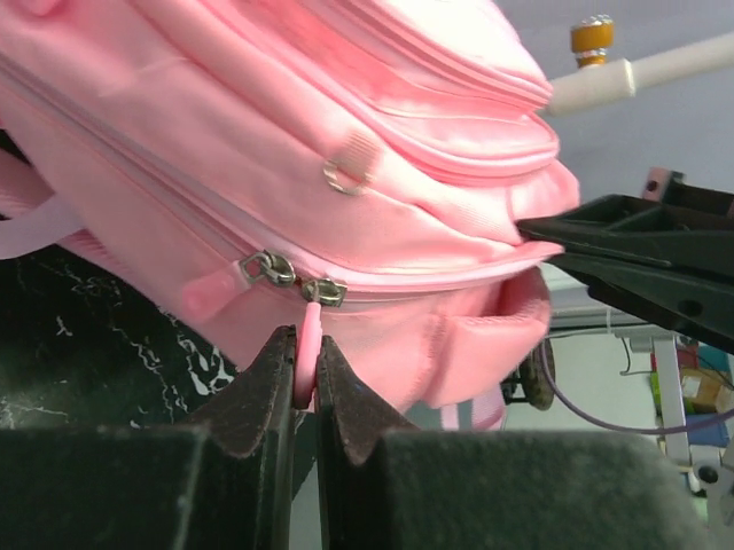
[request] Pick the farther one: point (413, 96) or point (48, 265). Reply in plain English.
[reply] Point (48, 265).
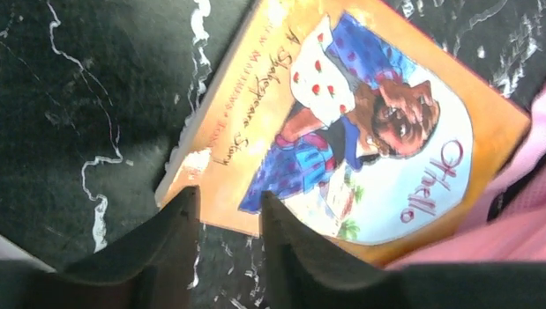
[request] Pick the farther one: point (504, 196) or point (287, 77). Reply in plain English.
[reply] Point (504, 196).
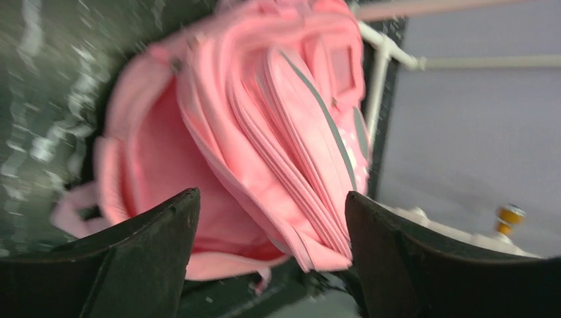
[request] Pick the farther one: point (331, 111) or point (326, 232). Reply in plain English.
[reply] Point (331, 111).
